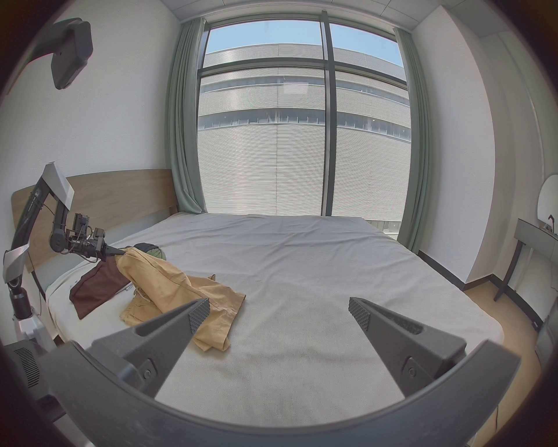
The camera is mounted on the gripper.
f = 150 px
Operator: Is the camera more than 160 centimetres away from point column 409, row 257?
Robot: no
Operator: Which one is closer to the lens, point column 400, row 154 or point column 336, row 252, in this image?
Robot: point column 336, row 252
Operator: Distance, point column 373, row 194 to point column 231, row 160, in cm? Write numbers in words.
Robot: one hundred fifty-two centimetres
Operator: How far is point column 373, row 194 from me, looking through this camera, in cm? Write numbers in words.
Robot: one hundred forty centimetres
Operator: What is the true 3D distance from point column 336, row 252 to point column 409, row 257, in cm? Write numbers in words.
Robot: forty-three centimetres
Operator: I need to know if point column 231, row 160 is closer than 320 centimetres to the camera.
Robot: yes
Operator: What's the depth to point column 375, row 108, in cm? Write numbers in words.
Robot: one hundred sixteen centimetres
